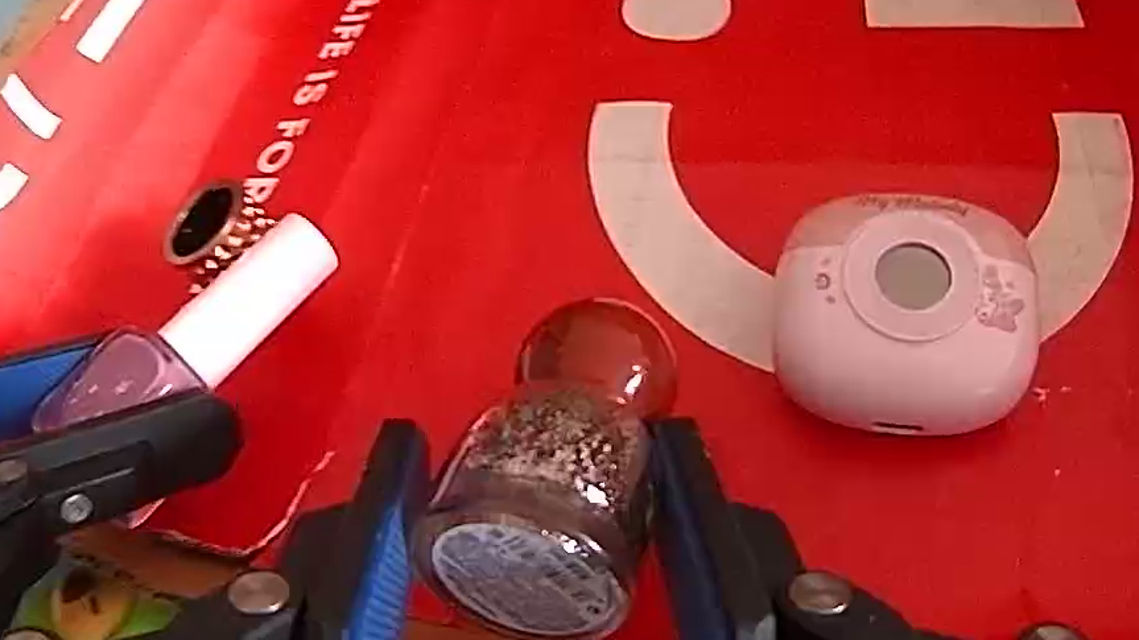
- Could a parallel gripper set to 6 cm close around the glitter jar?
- Yes.
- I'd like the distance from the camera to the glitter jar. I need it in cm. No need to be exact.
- Roughly 9 cm.
